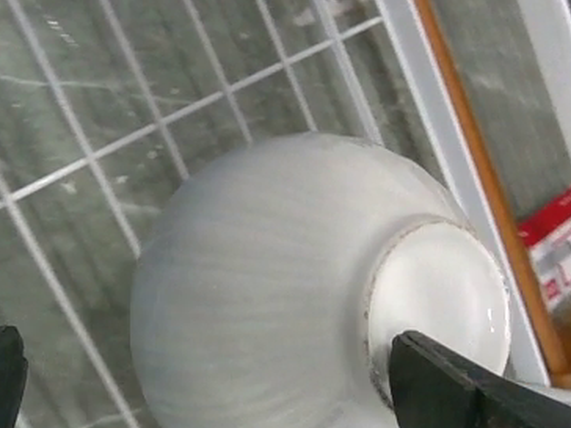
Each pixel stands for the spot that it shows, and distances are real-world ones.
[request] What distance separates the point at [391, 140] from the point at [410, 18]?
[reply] They're about 0.076 meters apart.
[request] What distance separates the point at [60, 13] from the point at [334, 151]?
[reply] They're about 0.120 meters apart.
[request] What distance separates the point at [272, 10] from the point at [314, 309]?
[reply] They're about 0.169 meters apart.
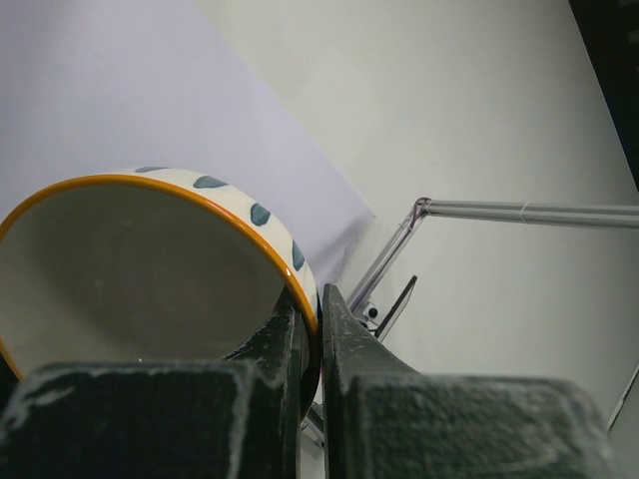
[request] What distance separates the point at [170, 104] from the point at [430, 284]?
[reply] They're about 0.725 meters apart.
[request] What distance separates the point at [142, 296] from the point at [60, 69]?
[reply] They're about 0.617 meters apart.
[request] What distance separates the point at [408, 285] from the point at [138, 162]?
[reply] They're about 0.515 meters apart.
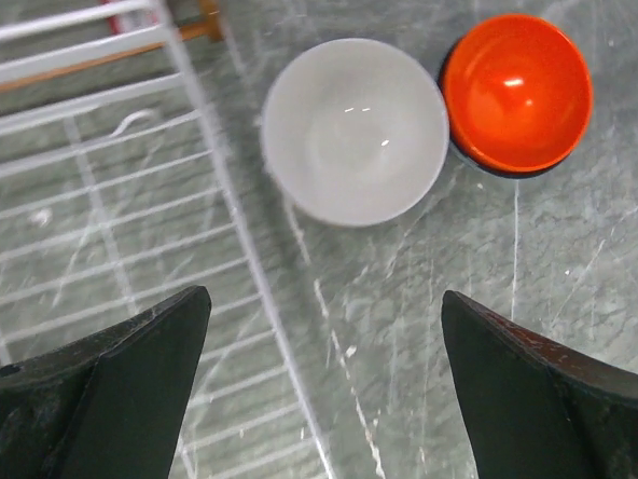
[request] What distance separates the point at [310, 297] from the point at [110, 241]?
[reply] They're about 0.161 meters apart.
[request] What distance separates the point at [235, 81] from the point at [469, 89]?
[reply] They're about 0.184 meters apart.
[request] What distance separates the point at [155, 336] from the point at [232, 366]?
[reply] They're about 0.237 meters apart.
